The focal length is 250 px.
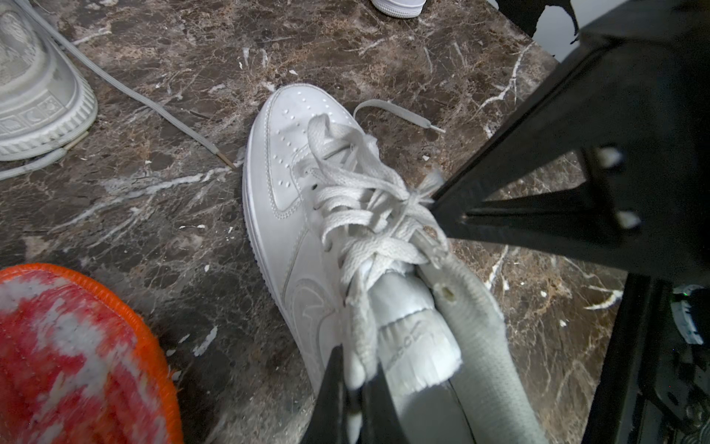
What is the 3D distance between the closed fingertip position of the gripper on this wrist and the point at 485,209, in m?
0.083

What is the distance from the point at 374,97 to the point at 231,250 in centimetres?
20.1

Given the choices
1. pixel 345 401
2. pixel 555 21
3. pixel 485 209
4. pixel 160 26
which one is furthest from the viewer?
pixel 555 21

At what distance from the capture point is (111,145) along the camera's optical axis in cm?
18.8

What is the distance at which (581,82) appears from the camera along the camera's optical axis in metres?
0.071

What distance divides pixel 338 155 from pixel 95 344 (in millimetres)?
170

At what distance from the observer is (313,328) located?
112 millimetres

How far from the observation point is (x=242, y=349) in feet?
0.530

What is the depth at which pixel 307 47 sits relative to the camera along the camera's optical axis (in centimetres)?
27.1

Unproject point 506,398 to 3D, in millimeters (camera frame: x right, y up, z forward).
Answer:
(55, -60, 87)

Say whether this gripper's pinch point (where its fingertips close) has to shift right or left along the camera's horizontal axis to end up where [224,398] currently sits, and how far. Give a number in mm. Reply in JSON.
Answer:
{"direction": "left", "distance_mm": 75}

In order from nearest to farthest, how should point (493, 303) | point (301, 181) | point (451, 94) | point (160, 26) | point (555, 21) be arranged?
point (493, 303)
point (301, 181)
point (160, 26)
point (451, 94)
point (555, 21)

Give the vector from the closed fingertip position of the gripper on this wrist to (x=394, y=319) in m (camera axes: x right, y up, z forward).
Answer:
(0.019, 0.010, 0.008)

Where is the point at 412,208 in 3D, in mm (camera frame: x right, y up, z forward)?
(26, 3, 103)

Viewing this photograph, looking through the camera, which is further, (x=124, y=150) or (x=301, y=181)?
(x=124, y=150)

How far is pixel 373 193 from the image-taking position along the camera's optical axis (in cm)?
11.6

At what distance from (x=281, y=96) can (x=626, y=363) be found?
360mm

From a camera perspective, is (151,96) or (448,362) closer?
(448,362)

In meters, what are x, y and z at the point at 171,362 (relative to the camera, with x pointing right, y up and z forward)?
(-0.108, -0.084, 0.151)

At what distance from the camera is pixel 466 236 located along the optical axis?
113mm

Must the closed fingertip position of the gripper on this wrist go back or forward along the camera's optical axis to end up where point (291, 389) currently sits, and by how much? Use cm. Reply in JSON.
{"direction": "forward", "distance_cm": 6.5}

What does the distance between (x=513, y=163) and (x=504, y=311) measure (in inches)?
6.97

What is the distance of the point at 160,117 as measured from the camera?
0.205 m

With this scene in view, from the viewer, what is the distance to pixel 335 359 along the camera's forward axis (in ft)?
0.275

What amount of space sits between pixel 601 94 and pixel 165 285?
22.2 centimetres

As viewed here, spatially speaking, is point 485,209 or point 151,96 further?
point 151,96

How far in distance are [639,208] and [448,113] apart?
23.5 centimetres
